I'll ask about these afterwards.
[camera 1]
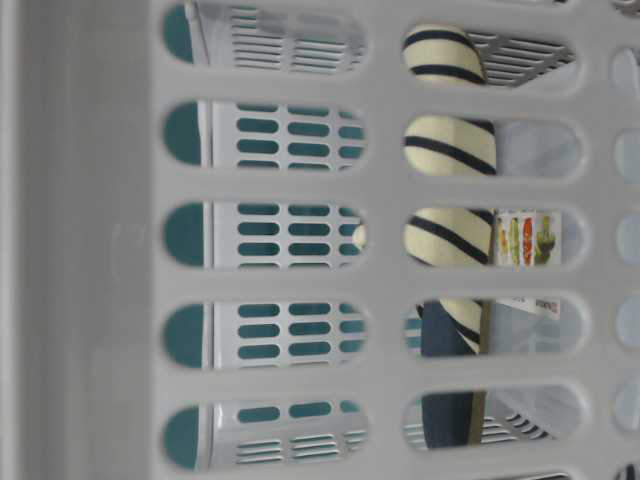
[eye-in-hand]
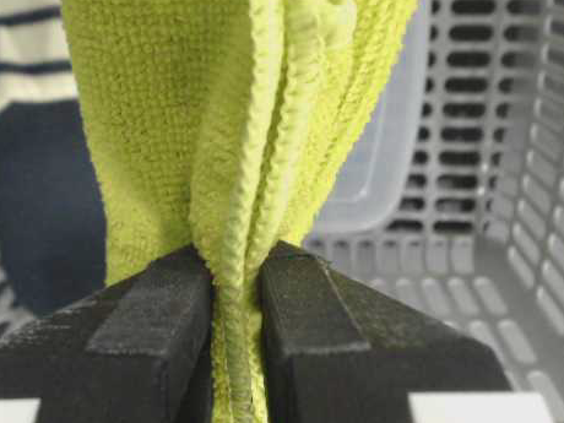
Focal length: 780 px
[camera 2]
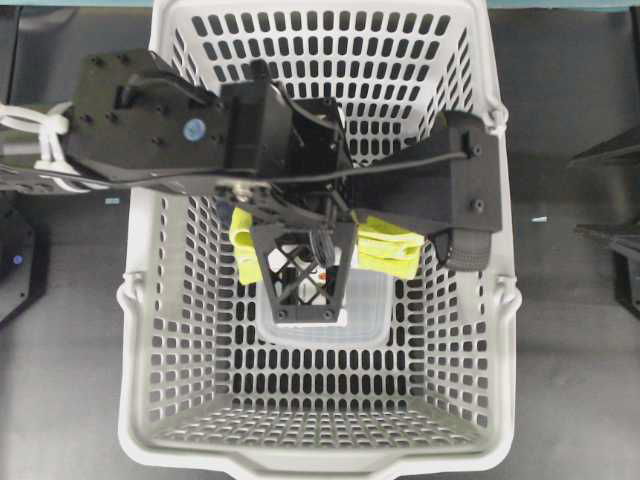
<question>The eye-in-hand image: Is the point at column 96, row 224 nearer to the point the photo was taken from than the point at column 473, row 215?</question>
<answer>Yes</answer>
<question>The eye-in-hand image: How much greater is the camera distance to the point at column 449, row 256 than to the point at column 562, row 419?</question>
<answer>Approximately 96 millimeters</answer>
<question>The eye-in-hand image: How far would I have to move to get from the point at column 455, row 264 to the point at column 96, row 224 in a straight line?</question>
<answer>Approximately 207 millimeters</answer>
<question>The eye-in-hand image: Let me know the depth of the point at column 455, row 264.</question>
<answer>Approximately 447 millimeters</answer>
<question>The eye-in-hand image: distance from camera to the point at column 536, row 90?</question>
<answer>Approximately 393 millimeters</answer>
